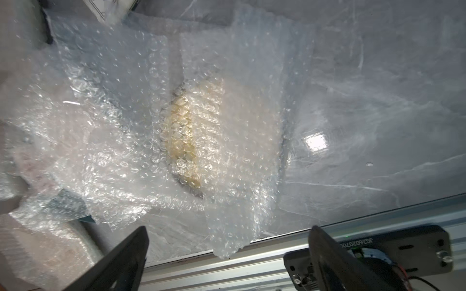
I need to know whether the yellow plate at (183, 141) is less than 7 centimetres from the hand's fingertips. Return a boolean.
False
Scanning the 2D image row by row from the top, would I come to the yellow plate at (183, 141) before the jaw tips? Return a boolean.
True
